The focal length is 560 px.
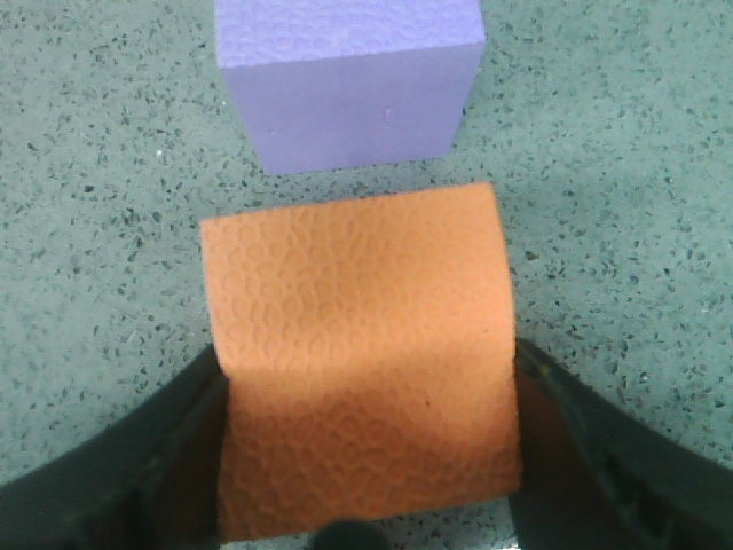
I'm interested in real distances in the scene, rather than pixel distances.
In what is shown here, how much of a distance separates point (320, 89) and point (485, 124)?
7.2cm

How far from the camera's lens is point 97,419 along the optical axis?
160mm

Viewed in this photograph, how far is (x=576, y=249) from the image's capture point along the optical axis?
173 mm

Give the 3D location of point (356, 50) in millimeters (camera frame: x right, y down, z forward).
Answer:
(-2, -44, 124)

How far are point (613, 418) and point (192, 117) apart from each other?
15.5 cm

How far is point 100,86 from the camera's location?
0.189 metres

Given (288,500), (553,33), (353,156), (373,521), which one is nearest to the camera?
(288,500)

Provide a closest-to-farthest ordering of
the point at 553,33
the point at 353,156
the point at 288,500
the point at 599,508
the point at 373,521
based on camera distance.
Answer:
1. the point at 599,508
2. the point at 288,500
3. the point at 373,521
4. the point at 353,156
5. the point at 553,33

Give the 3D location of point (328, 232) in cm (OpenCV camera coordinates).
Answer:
(-0.8, -0.3, 11.1)

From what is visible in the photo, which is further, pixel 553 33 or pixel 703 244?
pixel 553 33

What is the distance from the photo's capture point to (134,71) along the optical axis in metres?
0.191

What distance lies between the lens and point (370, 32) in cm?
12.5

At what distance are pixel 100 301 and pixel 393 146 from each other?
3.91 inches

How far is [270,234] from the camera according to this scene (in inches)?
4.36

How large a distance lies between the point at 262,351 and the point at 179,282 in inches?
3.08

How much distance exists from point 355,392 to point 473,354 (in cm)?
2.3

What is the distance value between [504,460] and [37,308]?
0.463 ft

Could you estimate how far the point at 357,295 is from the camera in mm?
106

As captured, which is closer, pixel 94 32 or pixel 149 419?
pixel 149 419

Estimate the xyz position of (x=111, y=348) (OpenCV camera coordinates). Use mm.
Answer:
(-75, 29, 165)

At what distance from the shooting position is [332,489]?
10.0 centimetres

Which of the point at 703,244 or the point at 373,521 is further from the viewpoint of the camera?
the point at 703,244

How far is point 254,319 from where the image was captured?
10.5 centimetres
